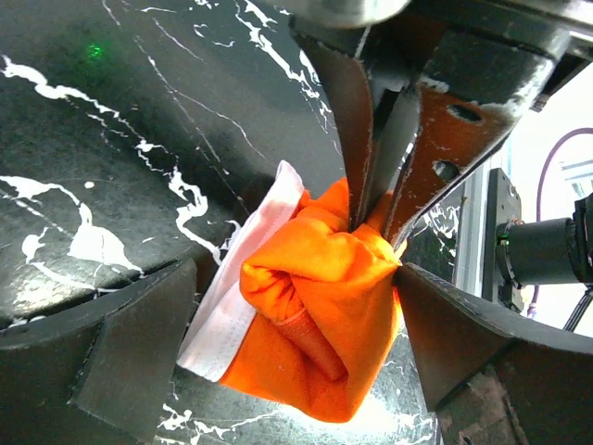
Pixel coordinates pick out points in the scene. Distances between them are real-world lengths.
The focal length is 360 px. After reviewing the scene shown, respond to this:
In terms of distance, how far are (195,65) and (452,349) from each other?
163mm

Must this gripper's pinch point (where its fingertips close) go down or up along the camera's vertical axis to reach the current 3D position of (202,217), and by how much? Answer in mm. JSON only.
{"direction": "up", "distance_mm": 23}

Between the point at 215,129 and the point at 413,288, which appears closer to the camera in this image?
the point at 413,288

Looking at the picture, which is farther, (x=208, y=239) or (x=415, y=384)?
(x=415, y=384)

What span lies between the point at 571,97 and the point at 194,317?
0.637 metres

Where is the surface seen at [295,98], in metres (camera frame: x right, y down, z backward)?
(-0.002, -0.076, -0.216)

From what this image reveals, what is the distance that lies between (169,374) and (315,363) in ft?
0.174

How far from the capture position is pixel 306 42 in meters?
0.091

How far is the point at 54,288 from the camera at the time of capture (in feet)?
0.398

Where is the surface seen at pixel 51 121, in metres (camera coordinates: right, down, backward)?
(-0.089, -0.038, -0.129)

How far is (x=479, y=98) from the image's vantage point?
71mm

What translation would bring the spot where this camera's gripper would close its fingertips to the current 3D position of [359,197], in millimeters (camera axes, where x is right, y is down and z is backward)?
(28, -31, -2)

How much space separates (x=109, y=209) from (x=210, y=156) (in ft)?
0.172

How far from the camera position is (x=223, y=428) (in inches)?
5.99

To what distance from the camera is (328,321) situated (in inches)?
4.90

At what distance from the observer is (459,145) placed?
9.5cm

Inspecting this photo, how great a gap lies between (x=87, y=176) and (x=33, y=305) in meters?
0.048

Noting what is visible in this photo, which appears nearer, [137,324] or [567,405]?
[567,405]

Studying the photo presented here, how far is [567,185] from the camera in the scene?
0.644 meters

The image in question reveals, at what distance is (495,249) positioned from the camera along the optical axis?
1.163 ft

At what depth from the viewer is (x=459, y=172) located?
108 mm

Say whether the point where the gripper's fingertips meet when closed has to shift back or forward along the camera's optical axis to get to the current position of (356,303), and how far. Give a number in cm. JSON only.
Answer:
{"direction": "back", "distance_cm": 2.2}

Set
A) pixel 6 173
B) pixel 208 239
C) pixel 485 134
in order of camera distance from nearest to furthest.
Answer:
pixel 485 134 → pixel 6 173 → pixel 208 239

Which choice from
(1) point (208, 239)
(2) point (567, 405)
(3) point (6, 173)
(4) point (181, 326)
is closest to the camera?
(2) point (567, 405)

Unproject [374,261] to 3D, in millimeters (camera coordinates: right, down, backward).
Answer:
(29, 14, -138)

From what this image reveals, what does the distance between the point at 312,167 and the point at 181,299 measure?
4.44 inches

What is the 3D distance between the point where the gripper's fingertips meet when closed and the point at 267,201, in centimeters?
4.3
